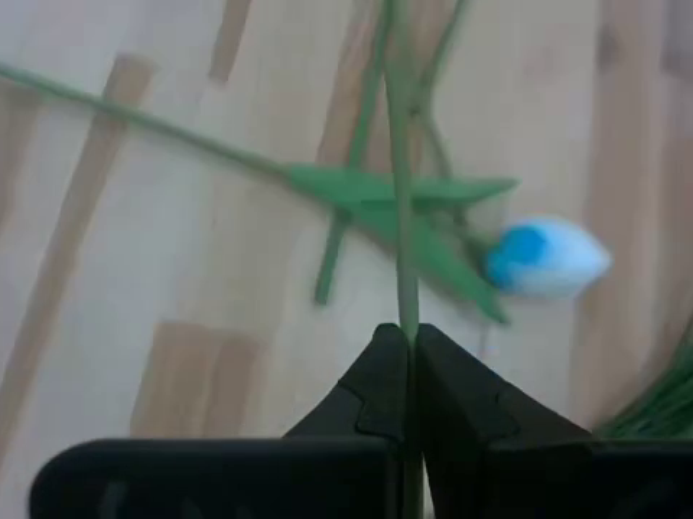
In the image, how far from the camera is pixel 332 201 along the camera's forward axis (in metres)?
0.194

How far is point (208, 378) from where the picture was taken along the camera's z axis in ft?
0.576

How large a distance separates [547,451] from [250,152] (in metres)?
0.174

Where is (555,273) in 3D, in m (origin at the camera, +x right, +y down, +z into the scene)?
(0.085, 0.006, 0.187)

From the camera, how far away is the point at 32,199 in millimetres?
174

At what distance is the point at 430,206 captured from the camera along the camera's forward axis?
0.666 ft

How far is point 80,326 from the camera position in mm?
169

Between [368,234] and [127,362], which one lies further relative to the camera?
[368,234]

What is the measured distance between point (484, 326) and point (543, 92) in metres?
0.125

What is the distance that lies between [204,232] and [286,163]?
4.4 centimetres

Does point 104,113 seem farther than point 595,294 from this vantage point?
No

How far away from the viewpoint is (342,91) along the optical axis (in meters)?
0.209

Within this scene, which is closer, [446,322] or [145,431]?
[145,431]

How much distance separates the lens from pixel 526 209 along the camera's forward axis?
220 mm

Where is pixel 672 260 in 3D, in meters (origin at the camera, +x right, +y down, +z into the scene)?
(0.167, 0.000, 0.234)

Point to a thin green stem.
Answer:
[402, 229]

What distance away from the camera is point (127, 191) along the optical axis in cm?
18.1

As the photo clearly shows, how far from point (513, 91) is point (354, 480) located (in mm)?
234
